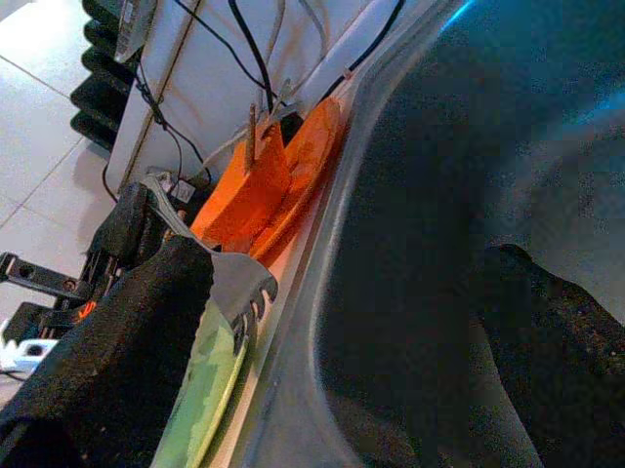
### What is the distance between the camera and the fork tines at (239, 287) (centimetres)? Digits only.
24.0

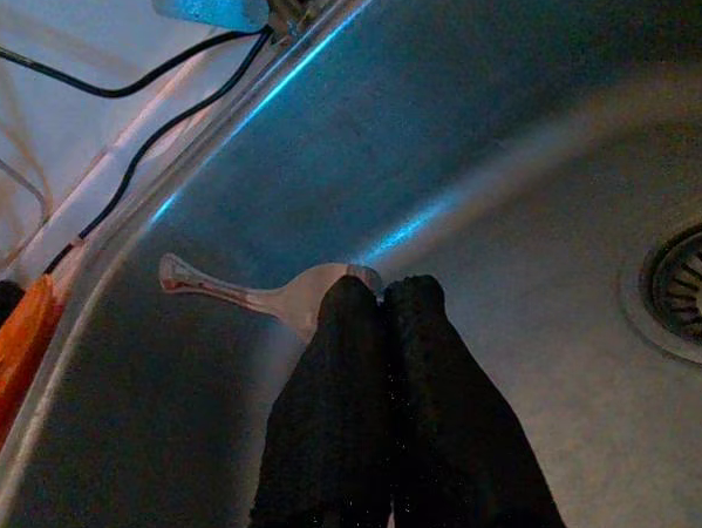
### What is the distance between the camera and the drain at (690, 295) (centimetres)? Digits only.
25.6

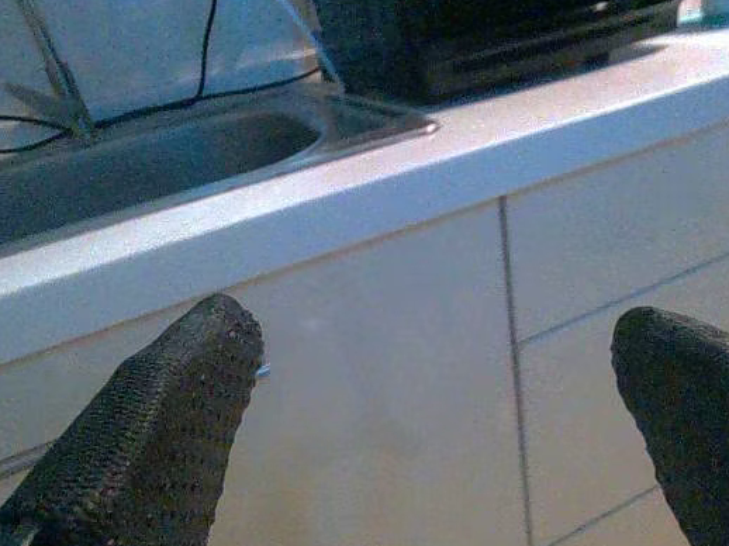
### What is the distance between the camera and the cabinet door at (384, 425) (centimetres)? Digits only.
42.7

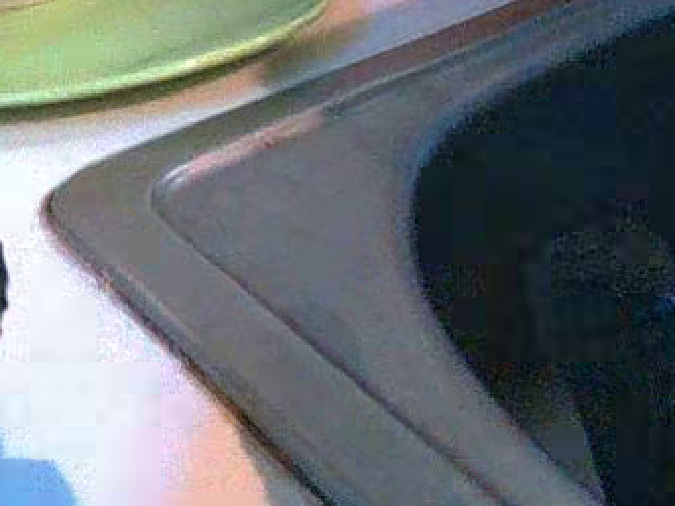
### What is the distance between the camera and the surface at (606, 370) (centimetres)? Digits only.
9.2

